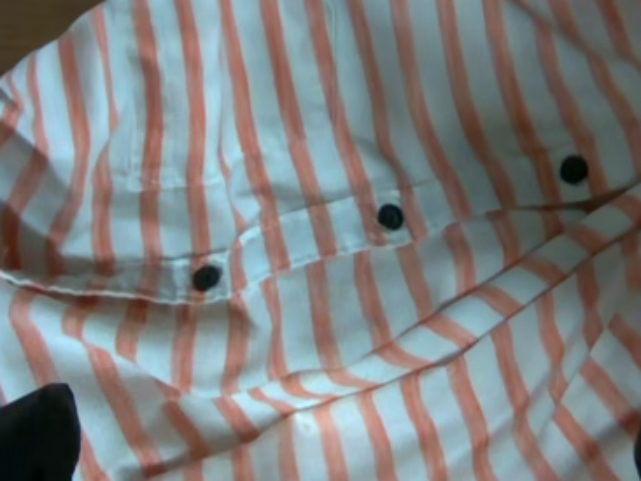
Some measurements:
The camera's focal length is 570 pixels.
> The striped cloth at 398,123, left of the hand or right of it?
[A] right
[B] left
A
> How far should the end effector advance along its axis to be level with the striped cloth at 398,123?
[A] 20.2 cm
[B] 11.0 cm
A
